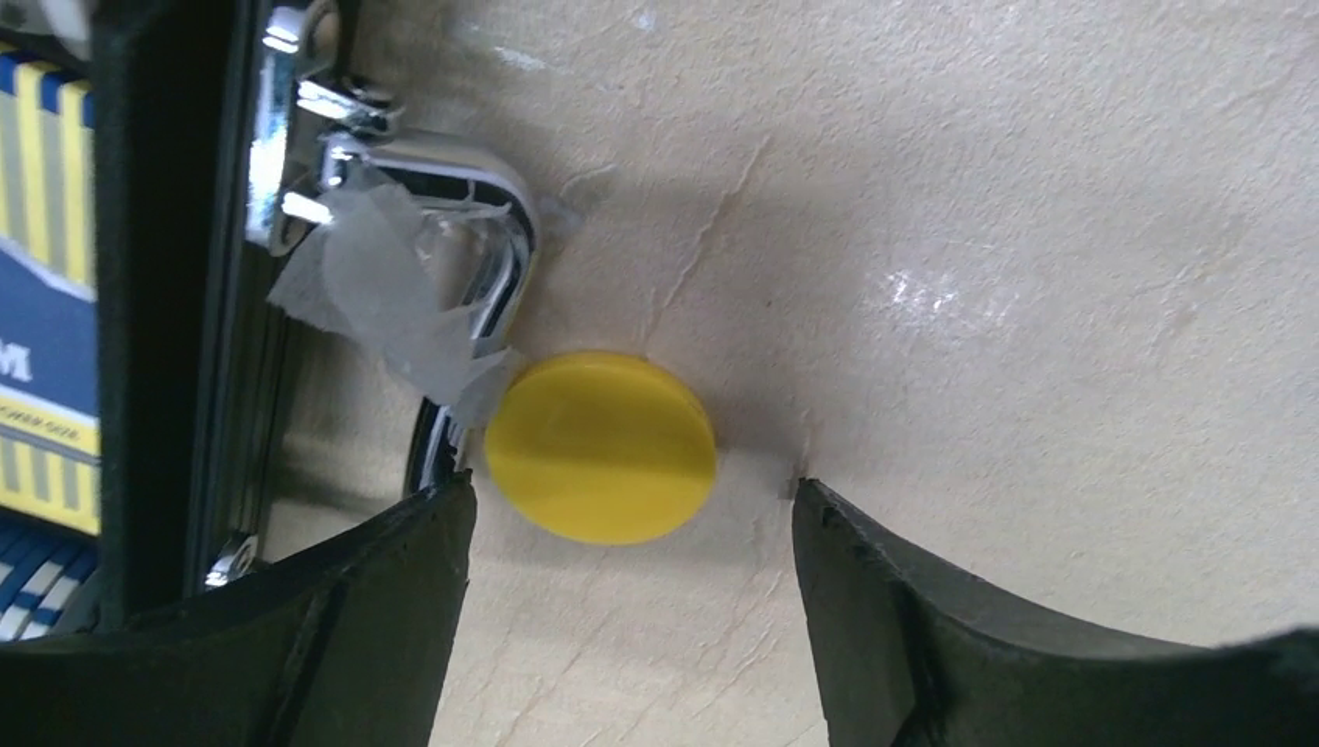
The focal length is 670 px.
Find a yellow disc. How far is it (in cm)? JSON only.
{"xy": [598, 434], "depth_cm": 13.9}
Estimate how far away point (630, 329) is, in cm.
13.2
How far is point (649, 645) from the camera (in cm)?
18.7
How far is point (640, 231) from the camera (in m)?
0.121
